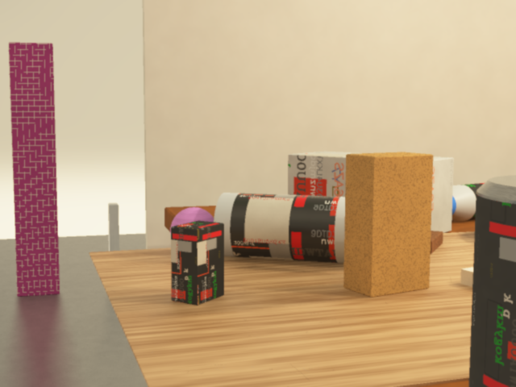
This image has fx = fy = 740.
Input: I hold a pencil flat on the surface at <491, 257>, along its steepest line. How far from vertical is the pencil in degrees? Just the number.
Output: 0
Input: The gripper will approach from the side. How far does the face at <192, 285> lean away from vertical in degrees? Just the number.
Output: 0
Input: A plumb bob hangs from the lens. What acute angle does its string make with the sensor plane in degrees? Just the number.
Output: 7
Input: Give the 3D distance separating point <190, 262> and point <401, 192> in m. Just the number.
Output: 0.16
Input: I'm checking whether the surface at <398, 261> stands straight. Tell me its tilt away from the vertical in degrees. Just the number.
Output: 0
